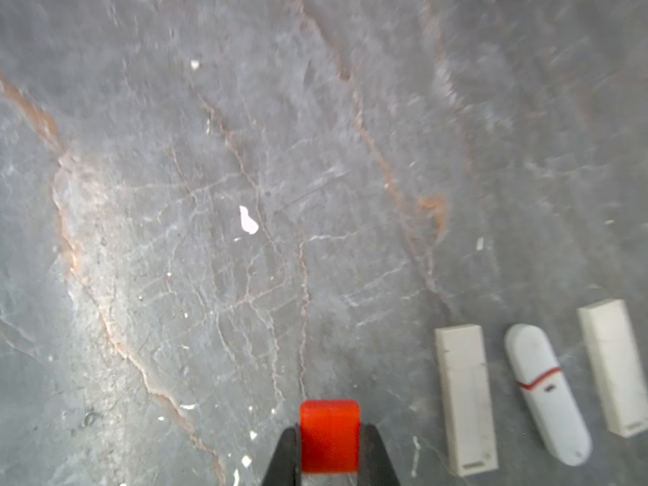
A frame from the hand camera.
width of the small red cap at x=329, y=421 in scene - 1.6 centimetres
the small red cap at x=329, y=421 distance to camera - 9.0 centimetres
